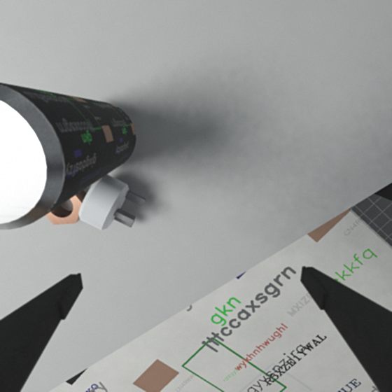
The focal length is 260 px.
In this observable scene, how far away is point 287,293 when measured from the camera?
264mm

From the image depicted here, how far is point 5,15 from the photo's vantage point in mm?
191

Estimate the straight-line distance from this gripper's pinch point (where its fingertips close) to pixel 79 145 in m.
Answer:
0.069

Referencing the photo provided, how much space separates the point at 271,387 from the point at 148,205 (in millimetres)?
255

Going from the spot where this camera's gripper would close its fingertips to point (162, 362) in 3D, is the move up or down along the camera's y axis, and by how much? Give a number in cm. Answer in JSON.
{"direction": "down", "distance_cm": 15.0}

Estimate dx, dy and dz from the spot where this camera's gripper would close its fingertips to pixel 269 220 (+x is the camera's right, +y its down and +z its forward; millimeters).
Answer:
(68, -9, 138)

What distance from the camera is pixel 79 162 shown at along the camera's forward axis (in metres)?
0.106

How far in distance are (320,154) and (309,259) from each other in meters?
0.101

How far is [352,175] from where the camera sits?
0.229 metres

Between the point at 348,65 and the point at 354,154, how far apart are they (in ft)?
0.235

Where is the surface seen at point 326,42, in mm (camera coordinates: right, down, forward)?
(99, -116, 199)

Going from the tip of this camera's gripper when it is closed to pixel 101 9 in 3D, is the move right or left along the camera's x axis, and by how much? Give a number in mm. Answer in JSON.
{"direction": "left", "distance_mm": 68}

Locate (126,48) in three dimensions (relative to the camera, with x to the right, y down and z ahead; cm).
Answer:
(-5.3, -11.2, 19.8)

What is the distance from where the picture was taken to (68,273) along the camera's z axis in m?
0.253

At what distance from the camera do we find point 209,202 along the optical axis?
234mm

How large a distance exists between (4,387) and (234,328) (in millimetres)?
251

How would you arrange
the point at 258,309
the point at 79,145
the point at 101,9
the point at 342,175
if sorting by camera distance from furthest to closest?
the point at 258,309, the point at 342,175, the point at 101,9, the point at 79,145

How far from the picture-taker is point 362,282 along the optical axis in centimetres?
26.2

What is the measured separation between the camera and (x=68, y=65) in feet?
0.660

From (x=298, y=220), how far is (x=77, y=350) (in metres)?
0.266

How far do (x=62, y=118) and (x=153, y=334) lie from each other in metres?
0.248

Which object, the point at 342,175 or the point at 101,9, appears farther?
the point at 342,175

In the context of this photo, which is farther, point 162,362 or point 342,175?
point 162,362

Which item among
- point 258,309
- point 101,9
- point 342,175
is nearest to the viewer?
point 101,9

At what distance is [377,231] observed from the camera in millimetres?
1046

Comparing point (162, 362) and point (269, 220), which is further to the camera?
point (162, 362)

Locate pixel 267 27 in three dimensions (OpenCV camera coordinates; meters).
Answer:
(0.054, -0.126, 0.196)
